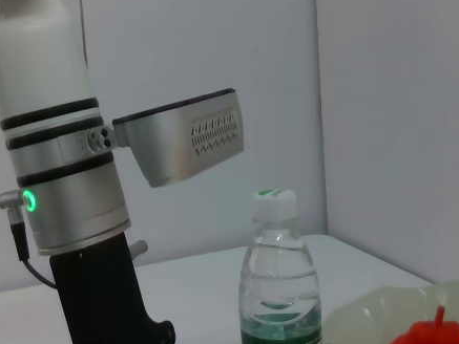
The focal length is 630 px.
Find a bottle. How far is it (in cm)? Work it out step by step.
Pixel: (277, 289)
Opposite edges: (240, 278), (316, 275)
Size in the image = sqrt((316 - 240)^2 + (278 - 275)^2) = 76 px
Physical size: about 5.5 cm
Depth = focal length * physical size / size in the image = 630 * 5.5 / 76 = 45.6 cm
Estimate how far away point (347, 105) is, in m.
0.90
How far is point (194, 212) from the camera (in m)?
0.91
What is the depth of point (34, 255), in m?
0.83
